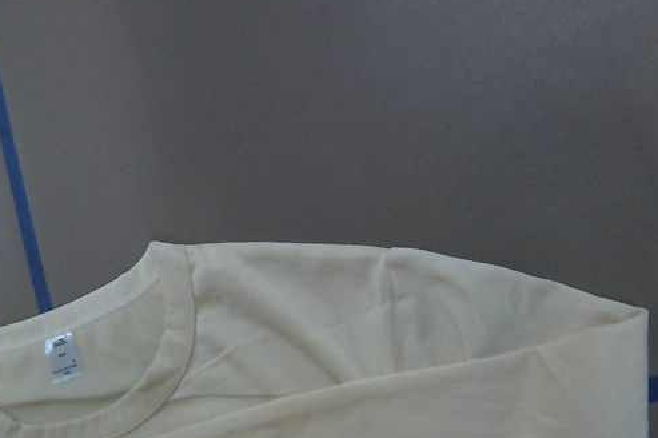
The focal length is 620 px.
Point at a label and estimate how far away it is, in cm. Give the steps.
Location: (63, 351)
Edges: (57, 337), (68, 378)
Size in pixels = √((68 - 57)² + (378 - 337)²) = 42 px
Actual size ≈ 2.5 cm
Depth = focal length × actual size / size in pixels = 620 × 2.5 / 42 = 36.9 cm
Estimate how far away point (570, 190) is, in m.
0.277
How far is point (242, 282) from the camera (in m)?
0.323
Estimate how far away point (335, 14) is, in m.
0.322
